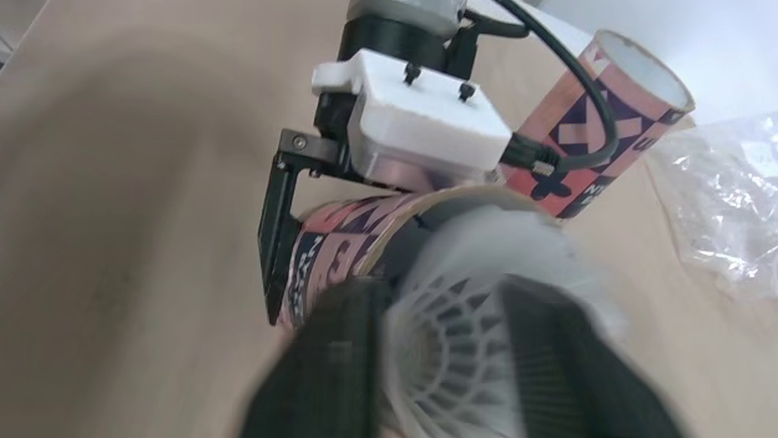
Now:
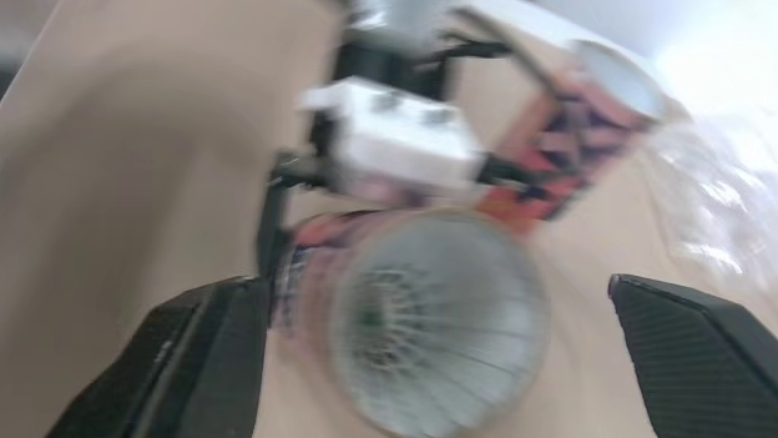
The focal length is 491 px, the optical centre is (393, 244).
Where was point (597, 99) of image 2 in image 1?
[619, 88]
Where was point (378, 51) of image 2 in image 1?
[394, 22]
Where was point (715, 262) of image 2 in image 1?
[726, 266]
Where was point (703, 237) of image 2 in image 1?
[715, 241]
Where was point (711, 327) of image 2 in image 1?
on the gripper
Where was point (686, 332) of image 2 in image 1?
on the gripper
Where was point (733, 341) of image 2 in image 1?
on the gripper
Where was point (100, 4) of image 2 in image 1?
out of view
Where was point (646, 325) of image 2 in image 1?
on the gripper
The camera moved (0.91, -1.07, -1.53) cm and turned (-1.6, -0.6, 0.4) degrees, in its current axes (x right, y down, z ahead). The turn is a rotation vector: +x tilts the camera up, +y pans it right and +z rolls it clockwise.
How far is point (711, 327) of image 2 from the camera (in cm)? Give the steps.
In image 1: it moves with the camera, so can't triangulate
Depth ~ 7.2 cm
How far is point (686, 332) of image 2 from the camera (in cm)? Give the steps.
In image 1: it moves with the camera, so can't triangulate
Depth ~ 7.8 cm
